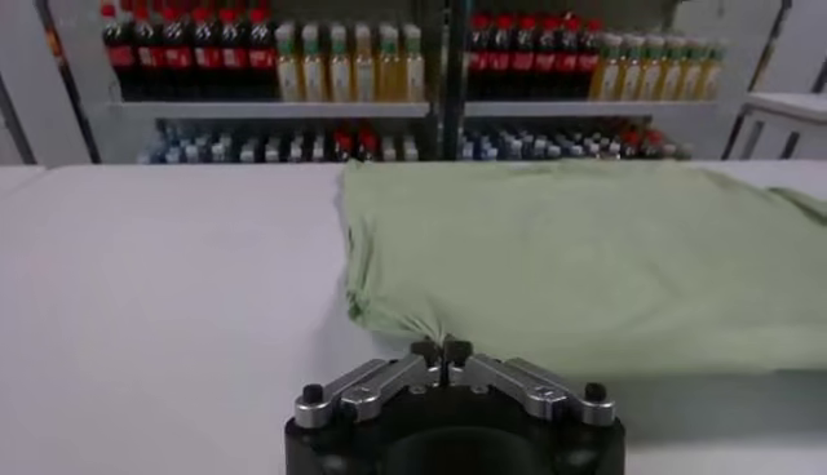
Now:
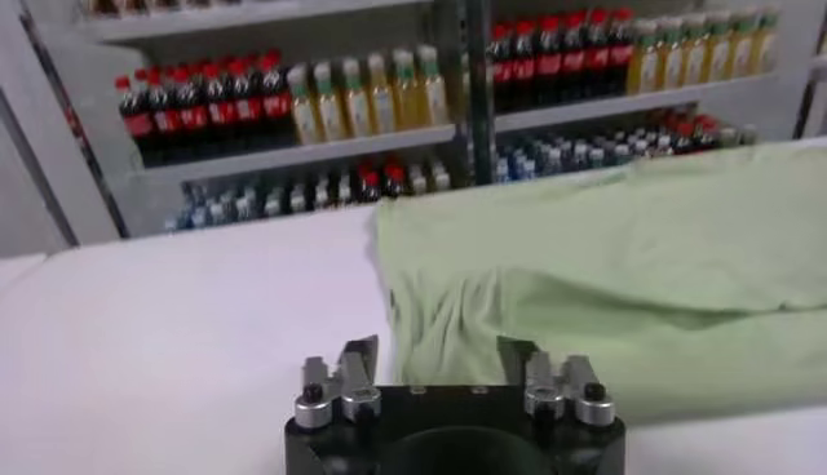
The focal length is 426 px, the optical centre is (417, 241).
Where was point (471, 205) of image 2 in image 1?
[425, 175]
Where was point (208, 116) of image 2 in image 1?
[193, 58]
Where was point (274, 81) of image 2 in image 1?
[262, 34]
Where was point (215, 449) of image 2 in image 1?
[210, 316]
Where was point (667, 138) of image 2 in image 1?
[617, 145]
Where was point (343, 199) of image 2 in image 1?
[316, 158]
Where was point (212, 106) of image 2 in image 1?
[198, 49]
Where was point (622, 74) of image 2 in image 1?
[586, 80]
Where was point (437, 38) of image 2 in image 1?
[423, 17]
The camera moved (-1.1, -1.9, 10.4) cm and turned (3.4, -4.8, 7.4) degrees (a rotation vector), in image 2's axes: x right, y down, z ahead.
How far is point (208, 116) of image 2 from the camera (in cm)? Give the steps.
Match in image 1: (193, 58)
Lens distortion: small
Corrected for the turn = (193, 58) rotated by (-3.4, 4.8, -7.4) degrees = (222, 120)
Disparity in x = 222 - 208 = 14 px
Pixels from centre = 222 - 417 = -195 px
Depth = (focal length * move right - pixels from centre * move ahead) / disparity = (426 * (-1.1) - (-195) * 10.4) / 14 = (-468.6 - (-2028)) / 14 = 1559.4 / 14 = 111.4 cm
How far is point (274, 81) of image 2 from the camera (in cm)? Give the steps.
Match in image 1: (262, 34)
Lens distortion: small
Corrected for the turn = (262, 34) rotated by (-3.4, 4.8, -7.4) degrees = (282, 88)
Disparity in x = 282 - 274 = 8 px, too small to triangulate
Depth by eye ≈ 111.8 cm
